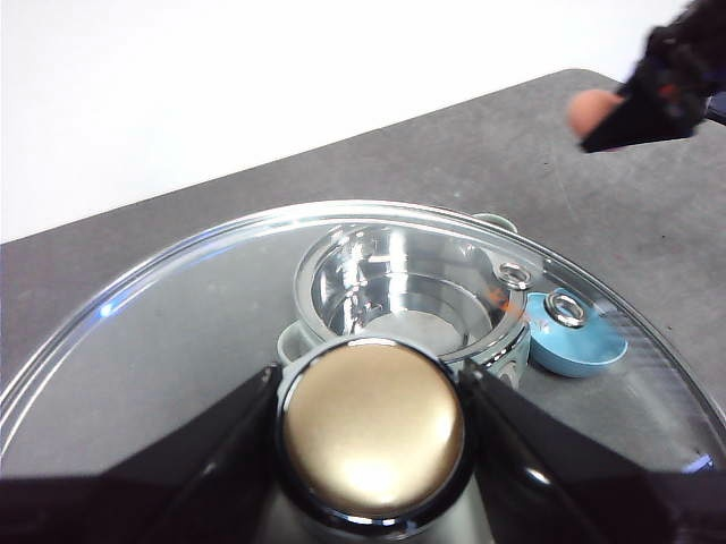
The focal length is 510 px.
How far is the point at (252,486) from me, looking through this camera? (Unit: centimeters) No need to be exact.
about 10 cm
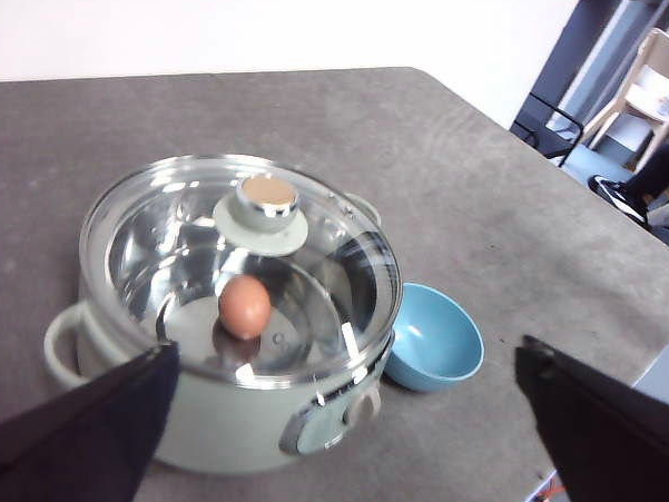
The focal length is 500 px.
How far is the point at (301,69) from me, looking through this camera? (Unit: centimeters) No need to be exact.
about 99 cm
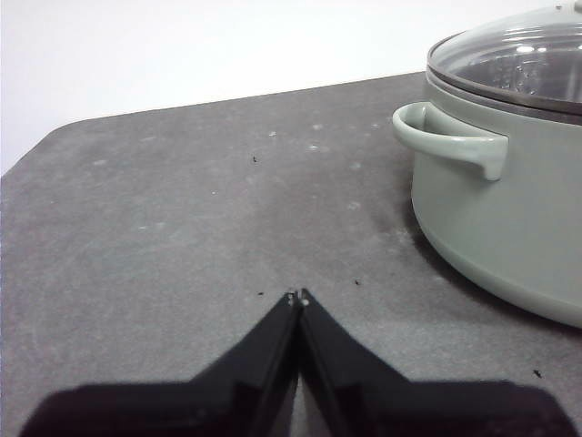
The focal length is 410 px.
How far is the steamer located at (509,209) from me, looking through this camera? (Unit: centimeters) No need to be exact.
about 22 cm
